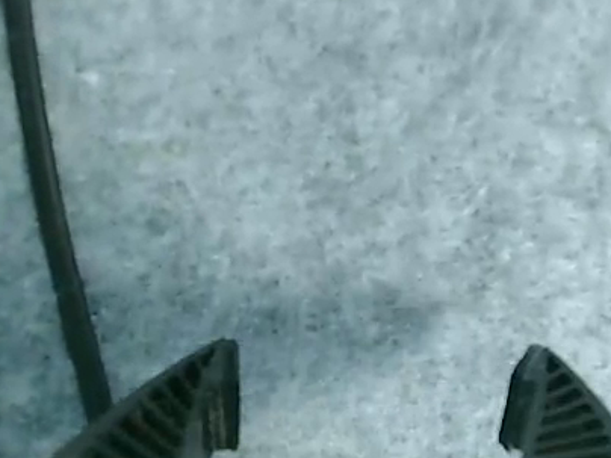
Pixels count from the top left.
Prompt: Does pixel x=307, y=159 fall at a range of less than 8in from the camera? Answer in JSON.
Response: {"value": true}

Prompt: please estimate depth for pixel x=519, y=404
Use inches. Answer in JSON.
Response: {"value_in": 4.5}

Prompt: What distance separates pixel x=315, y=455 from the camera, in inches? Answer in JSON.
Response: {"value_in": 5.6}

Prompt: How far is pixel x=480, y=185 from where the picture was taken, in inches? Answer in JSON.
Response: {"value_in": 5.6}

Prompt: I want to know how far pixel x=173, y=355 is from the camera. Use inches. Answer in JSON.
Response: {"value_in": 5.5}

